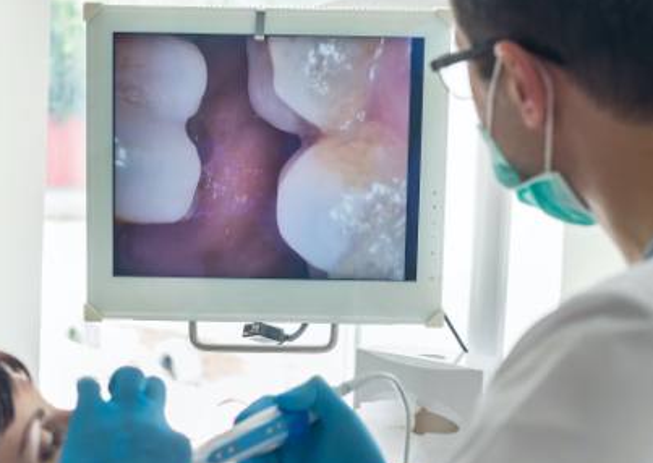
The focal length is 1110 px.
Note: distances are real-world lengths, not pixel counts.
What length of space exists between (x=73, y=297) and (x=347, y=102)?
114 cm

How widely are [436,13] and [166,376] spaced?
1010 millimetres

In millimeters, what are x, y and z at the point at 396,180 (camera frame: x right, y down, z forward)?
(101, -74, 1612)

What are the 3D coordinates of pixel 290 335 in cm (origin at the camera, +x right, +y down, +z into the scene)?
(-6, 16, 174)

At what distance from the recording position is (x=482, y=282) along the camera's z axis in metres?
1.99

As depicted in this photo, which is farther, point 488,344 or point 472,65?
point 488,344

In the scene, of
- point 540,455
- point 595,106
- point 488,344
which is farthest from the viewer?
point 488,344

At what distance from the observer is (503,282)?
2.00 meters

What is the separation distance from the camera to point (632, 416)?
770 mm

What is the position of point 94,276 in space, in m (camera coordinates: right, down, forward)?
(-0.34, 0.06, 1.60)

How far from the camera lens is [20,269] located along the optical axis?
1844 millimetres

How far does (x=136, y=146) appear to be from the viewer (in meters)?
1.58

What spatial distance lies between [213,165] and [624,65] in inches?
30.1

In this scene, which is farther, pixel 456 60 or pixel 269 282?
pixel 269 282

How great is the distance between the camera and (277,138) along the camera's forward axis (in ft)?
5.25

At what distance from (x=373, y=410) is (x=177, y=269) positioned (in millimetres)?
427

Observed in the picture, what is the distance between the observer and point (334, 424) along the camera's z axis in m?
1.33

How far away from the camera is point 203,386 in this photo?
227 centimetres

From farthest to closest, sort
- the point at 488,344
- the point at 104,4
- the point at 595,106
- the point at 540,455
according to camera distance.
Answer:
the point at 488,344
the point at 104,4
the point at 595,106
the point at 540,455

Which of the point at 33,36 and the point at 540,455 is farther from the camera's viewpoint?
the point at 33,36

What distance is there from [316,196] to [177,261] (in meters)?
0.22

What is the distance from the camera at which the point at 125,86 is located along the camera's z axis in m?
1.57

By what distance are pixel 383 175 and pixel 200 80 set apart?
298 mm
